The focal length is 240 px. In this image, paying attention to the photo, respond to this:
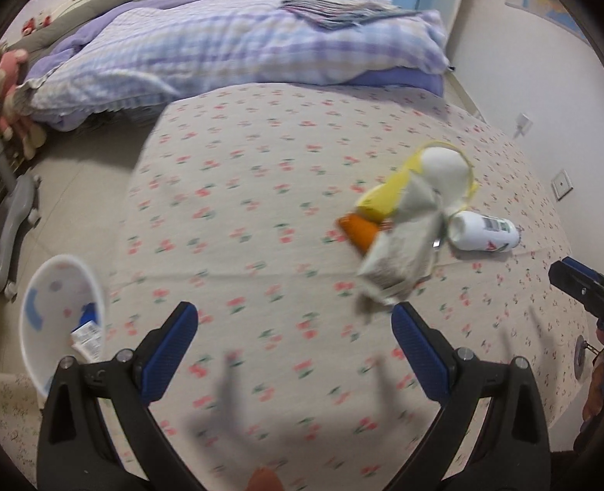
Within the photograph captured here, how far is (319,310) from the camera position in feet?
0.568

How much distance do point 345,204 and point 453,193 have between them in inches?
4.23

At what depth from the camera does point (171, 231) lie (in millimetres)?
195

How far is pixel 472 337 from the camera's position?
0.550 feet

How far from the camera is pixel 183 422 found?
12.4 cm

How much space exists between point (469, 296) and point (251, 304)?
0.201 metres

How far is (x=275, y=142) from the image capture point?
0.249 metres

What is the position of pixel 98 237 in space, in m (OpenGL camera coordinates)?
(-0.597, 0.020, -0.509)

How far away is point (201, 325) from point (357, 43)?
0.389 metres

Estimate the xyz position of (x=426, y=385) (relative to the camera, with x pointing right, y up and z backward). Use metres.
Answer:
(0.047, -0.053, -0.070)

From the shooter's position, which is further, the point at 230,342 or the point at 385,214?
the point at 385,214

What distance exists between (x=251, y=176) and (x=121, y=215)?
155 mm

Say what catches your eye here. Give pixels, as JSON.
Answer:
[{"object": "bin", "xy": [44, 289]}]

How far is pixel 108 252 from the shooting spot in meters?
0.494

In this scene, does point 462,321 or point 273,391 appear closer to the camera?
point 273,391

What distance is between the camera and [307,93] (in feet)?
0.995

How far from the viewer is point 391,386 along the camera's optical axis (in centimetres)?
14.9

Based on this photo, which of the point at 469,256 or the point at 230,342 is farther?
the point at 469,256
